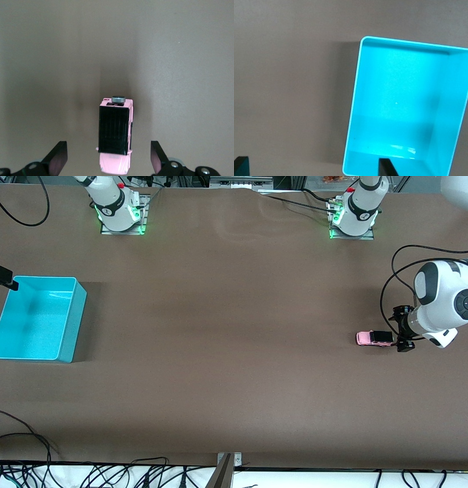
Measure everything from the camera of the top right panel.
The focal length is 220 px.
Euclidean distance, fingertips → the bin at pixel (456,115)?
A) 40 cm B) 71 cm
A)
